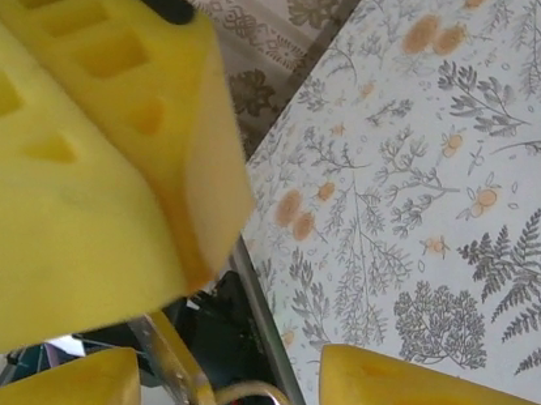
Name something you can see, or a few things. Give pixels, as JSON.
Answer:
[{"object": "key", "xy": [177, 358]}]

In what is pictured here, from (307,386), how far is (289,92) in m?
0.421

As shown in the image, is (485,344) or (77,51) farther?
(485,344)

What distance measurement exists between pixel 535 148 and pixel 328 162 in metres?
0.204

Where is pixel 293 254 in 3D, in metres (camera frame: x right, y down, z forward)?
(0.020, 0.047, 0.479)

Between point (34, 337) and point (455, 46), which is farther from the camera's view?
point (455, 46)

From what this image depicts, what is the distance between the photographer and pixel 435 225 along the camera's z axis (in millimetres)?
359

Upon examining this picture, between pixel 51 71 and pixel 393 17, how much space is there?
49.9cm

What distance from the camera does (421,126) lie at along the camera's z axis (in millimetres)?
411

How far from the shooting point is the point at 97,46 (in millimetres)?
68

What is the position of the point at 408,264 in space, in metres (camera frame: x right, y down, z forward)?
(0.094, 0.042, 0.364)

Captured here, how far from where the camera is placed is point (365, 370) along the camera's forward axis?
81 mm

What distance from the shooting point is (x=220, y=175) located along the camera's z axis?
64mm

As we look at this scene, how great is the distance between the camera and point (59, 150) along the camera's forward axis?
5.3 centimetres

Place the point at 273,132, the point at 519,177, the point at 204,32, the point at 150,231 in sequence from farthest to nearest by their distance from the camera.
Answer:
1. the point at 273,132
2. the point at 519,177
3. the point at 204,32
4. the point at 150,231

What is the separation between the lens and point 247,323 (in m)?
0.482

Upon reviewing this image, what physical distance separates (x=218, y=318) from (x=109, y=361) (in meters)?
0.386

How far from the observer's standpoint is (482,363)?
11.51 inches
